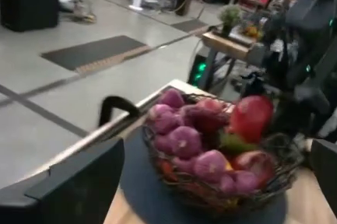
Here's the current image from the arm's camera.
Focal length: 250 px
1. I'd like the distance from the camera to the basket seen at (214, 191).
37.2 cm
2. To point my fingers straight at the basket seen at (214, 191), up or down in my image?
down
